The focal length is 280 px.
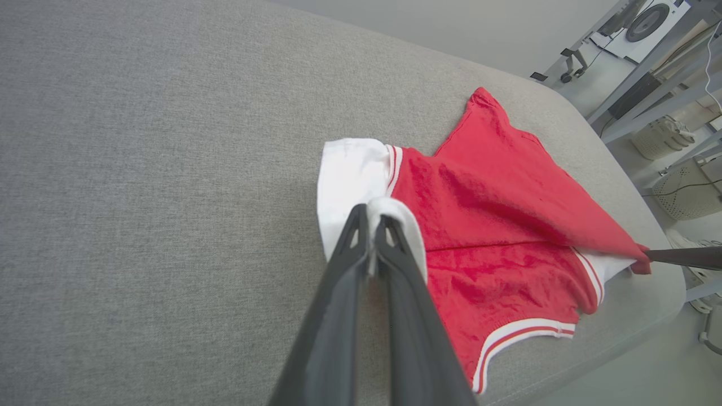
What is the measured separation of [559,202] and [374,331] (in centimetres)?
27.4

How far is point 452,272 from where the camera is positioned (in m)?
0.232

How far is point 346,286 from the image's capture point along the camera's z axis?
2.73 inches

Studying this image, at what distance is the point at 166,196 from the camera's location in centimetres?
18.3

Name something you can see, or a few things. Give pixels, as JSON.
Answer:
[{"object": "striped band", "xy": [524, 332]}]

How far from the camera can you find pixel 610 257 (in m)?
0.316

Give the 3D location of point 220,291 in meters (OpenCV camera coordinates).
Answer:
(-0.088, 0.062, 0.173)

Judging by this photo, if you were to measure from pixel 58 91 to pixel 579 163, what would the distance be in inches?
24.82

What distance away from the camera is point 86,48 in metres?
0.213

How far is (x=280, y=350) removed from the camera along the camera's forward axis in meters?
0.173

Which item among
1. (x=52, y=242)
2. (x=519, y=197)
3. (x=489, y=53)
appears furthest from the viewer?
(x=489, y=53)

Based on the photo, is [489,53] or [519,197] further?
[489,53]

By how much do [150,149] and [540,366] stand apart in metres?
0.374

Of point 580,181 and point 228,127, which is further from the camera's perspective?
point 580,181

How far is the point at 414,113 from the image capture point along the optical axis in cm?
32.6

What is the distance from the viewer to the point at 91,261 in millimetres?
153

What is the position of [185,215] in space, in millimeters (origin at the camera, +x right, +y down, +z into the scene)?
(-117, 15, 182)

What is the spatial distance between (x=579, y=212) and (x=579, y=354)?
158 millimetres
